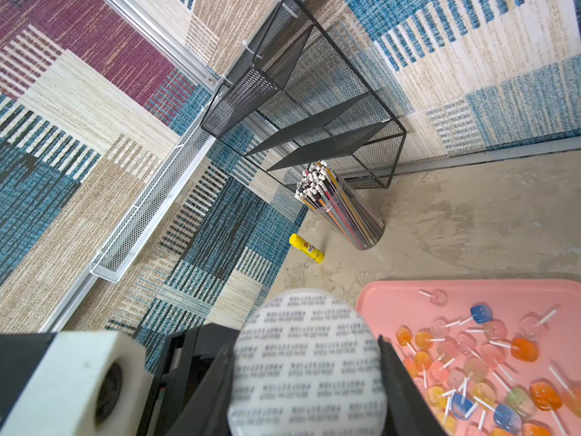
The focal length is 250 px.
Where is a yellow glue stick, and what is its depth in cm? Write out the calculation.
Pixel: (307, 249)
Edges: (290, 236), (323, 260)
Span in pixels = sqrt((323 - 290)^2 + (260 - 236)^2) = 41 px
Physical span: about 10.3 cm
Depth = focal length * physical span / span in pixels = 250 * 10.3 / 41 = 62.8 cm
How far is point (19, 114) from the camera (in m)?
0.487
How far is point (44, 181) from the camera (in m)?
0.511
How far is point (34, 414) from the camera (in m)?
0.071
